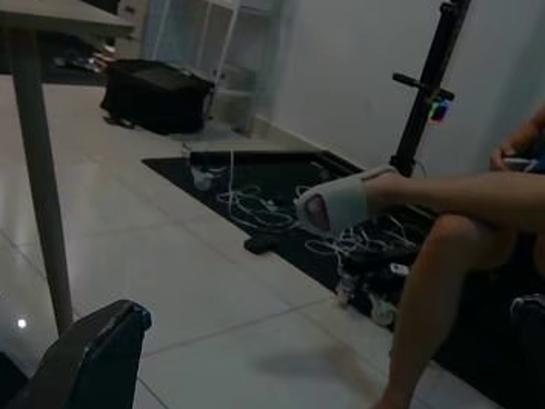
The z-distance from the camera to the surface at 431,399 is 1478 millimetres.
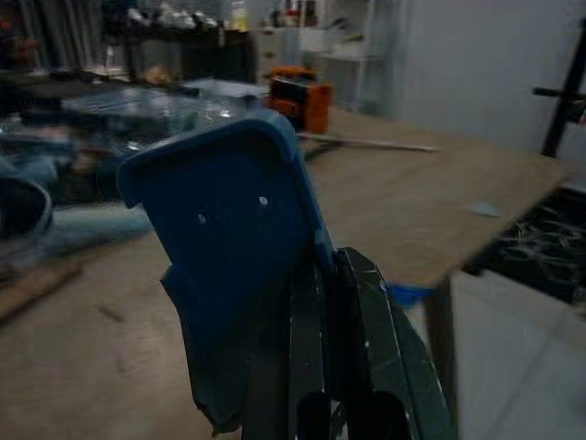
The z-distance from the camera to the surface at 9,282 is 334 millimetres.
